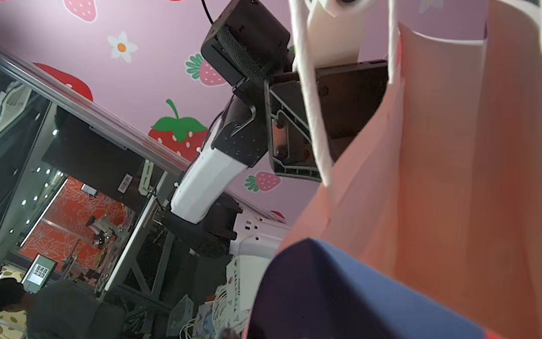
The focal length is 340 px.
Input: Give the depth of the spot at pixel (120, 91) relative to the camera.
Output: 0.744 meters
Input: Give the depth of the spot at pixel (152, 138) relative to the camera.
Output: 0.818 meters
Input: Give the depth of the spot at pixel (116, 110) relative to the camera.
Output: 0.770 meters
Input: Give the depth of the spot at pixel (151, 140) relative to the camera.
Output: 0.820 meters
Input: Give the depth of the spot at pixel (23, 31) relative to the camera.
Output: 0.659 meters
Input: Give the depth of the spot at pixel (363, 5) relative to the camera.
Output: 0.224 meters
